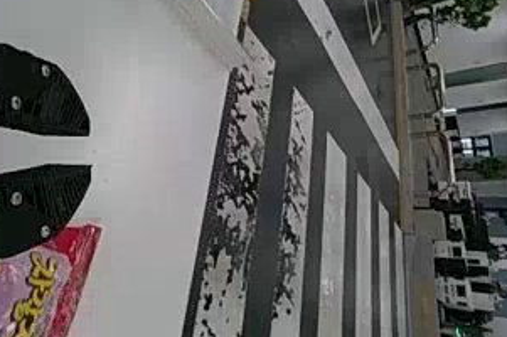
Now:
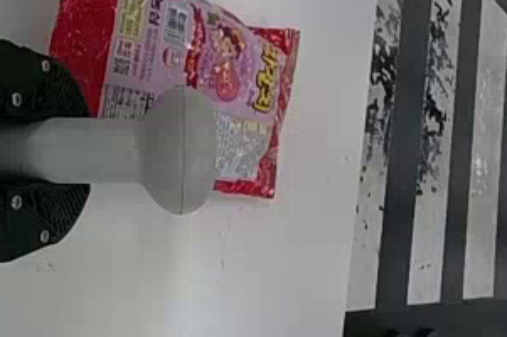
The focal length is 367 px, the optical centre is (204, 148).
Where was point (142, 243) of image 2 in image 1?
out of view
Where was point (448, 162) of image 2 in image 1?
[301, 284]
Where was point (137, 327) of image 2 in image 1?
out of view
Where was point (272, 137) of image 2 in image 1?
out of view
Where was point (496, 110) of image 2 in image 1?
[339, 233]
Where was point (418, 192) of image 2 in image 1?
[274, 315]
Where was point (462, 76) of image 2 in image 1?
[313, 204]
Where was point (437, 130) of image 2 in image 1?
[292, 252]
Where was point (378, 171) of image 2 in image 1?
[236, 294]
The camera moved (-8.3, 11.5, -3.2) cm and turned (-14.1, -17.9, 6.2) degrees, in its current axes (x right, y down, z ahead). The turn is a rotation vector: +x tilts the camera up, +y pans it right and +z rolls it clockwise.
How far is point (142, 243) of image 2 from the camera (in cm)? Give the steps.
In image 1: out of view, so can't triangulate
Depth ≈ 31.6 cm
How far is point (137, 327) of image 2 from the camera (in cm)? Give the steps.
In image 1: out of view, so can't triangulate
Depth ≈ 31.4 cm
